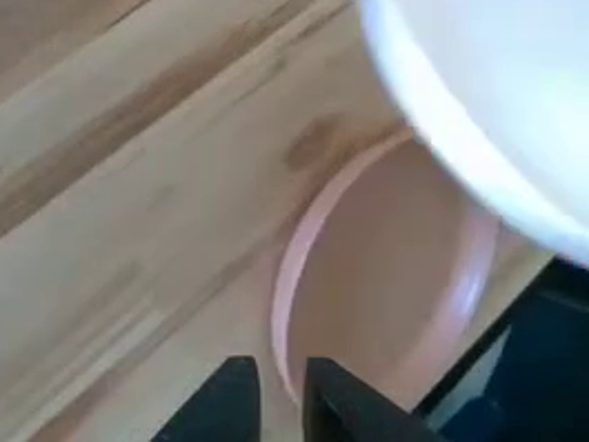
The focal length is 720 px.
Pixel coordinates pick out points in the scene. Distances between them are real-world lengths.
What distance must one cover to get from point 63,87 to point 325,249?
0.601 feet

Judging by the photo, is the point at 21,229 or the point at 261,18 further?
the point at 261,18

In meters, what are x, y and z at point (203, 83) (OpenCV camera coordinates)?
(-0.040, -0.060, 0.316)

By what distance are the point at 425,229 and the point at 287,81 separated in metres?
0.16

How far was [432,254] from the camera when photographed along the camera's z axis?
483 mm

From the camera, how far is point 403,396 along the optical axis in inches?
19.18

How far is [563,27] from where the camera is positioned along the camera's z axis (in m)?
0.28

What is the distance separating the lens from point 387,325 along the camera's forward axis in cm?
47.3

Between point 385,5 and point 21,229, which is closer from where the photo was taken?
point 385,5

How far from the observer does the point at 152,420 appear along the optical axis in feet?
1.17

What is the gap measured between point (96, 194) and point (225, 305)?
10.2cm

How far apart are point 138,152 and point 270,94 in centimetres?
7.5

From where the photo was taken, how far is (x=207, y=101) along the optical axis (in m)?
0.32

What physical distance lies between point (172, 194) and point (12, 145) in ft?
0.26

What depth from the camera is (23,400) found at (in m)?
0.30

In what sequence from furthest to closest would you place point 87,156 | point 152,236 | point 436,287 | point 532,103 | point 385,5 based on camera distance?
point 436,287 → point 152,236 → point 87,156 → point 532,103 → point 385,5

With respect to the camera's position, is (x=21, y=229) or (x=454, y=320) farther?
(x=454, y=320)

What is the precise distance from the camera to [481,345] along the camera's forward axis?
22.82 inches

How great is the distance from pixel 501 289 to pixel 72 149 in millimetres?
391

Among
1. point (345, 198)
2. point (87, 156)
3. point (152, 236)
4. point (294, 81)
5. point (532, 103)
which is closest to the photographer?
point (532, 103)

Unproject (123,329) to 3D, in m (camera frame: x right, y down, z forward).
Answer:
(-0.080, 0.050, 0.325)

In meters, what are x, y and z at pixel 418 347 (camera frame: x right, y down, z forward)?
(0.084, 0.088, 0.501)

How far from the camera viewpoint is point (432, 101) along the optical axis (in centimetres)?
20.0
